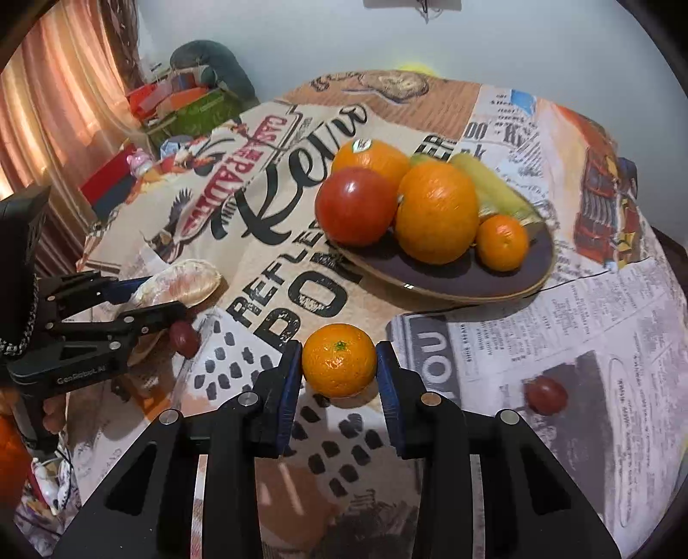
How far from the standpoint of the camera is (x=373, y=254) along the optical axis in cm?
16.5

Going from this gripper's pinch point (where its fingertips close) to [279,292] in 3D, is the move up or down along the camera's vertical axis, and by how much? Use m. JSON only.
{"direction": "up", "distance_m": 0.031}

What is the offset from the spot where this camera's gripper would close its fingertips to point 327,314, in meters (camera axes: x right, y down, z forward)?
(-0.006, -0.018, 0.035)

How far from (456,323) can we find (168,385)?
0.623ft

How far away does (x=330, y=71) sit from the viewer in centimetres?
97.8

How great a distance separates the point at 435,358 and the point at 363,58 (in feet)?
4.259

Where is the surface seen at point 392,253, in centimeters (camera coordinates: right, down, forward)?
(3.7, -2.1, 17.3)

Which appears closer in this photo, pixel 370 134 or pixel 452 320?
pixel 452 320

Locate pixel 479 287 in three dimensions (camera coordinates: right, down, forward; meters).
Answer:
(0.085, 0.002, 0.143)

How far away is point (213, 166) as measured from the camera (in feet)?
0.927

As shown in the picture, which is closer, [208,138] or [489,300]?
[489,300]

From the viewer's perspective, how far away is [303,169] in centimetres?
27.1

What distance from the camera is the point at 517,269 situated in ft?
0.490

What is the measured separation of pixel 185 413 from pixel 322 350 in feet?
0.340

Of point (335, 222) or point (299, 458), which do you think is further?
point (335, 222)

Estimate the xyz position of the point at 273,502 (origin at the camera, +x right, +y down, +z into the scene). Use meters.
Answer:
(-0.031, 0.106, 0.095)

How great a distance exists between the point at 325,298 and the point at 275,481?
0.375 feet

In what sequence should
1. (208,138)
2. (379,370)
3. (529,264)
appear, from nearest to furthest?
(379,370), (529,264), (208,138)

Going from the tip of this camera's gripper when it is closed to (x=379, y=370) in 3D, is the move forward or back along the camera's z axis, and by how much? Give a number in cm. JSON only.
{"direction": "back", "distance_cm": 2.5}

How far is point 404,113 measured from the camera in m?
0.330

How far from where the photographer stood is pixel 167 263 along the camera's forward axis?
0.224 meters

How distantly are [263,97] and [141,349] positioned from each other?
1543 mm

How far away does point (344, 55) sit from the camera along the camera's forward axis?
0.887m

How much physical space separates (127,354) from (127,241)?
8.74 inches

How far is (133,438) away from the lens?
0.384ft

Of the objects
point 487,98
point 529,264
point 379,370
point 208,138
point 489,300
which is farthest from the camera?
point 487,98

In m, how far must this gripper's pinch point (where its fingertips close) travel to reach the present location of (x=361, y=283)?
0.060
